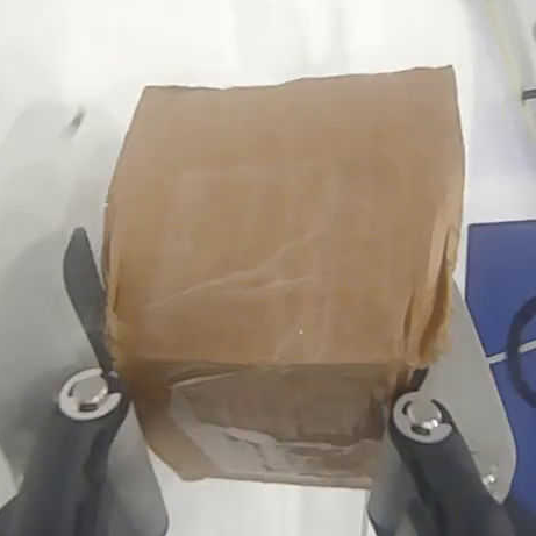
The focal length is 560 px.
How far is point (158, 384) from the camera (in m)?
0.113
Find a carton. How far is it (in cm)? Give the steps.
Position in the image: (284, 244)
Opposite edges: (103, 261), (453, 280)
Span in pixels = sqrt((453 - 103)^2 + (280 - 261)^2) = 351 px
True span: about 7.1 cm
Depth = focal length * true span / span in pixels = 560 * 7.1 / 351 = 11.3 cm
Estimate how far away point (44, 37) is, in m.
0.172
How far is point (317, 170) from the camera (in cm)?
11.8
